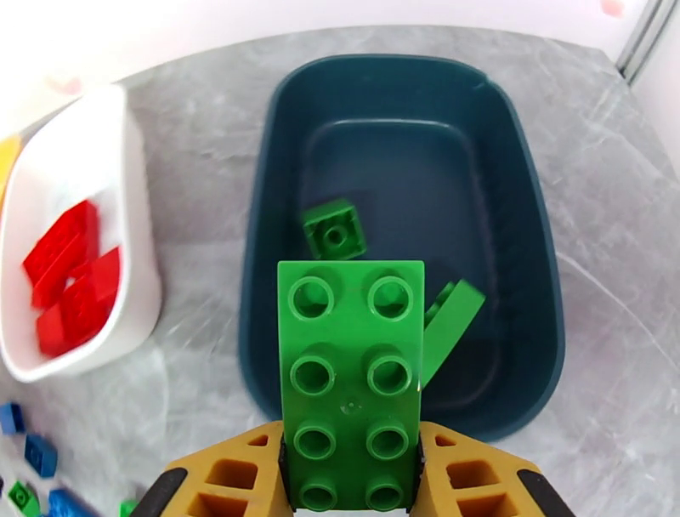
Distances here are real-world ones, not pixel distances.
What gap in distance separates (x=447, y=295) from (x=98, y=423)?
277mm

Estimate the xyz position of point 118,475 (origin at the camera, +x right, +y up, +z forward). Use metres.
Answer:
(-0.179, -0.167, 0.190)

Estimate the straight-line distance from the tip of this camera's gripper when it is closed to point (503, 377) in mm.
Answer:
147

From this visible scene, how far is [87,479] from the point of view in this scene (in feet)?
0.61

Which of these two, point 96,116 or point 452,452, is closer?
point 452,452

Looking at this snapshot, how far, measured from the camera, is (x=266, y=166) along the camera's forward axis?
0.20 metres

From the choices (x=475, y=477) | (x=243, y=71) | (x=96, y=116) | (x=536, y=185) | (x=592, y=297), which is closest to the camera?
(x=475, y=477)

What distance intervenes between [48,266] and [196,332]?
138mm

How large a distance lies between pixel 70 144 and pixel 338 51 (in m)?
0.30

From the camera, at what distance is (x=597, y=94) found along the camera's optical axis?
11.78 inches

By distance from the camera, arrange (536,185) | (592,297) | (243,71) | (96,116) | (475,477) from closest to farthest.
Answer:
(475,477) < (536,185) < (592,297) < (96,116) < (243,71)

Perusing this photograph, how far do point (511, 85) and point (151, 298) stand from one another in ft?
1.20

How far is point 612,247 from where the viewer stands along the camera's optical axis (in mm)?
238

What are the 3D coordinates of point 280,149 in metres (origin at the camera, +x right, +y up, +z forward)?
(-0.043, 0.071, 0.219)

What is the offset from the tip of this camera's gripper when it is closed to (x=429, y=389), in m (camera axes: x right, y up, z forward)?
(0.048, -0.031, 0.118)

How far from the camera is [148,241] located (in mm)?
231

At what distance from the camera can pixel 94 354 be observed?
180 millimetres

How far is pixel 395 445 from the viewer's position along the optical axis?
0.07 meters

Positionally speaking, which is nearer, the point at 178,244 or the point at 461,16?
the point at 178,244

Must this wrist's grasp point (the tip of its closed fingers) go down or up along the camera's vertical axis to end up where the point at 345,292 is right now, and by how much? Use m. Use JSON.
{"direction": "up", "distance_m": 0.042}

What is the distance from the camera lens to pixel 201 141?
28.3 cm

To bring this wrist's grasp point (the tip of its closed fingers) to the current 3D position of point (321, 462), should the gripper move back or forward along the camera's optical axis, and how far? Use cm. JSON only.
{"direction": "back", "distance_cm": 1.8}

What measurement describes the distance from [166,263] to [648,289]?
40.3 cm

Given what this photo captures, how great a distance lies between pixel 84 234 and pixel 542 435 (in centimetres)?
37.4

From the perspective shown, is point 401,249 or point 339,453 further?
point 401,249

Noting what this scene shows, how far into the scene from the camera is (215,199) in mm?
262

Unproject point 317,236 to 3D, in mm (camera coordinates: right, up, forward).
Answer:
(-19, 15, 222)
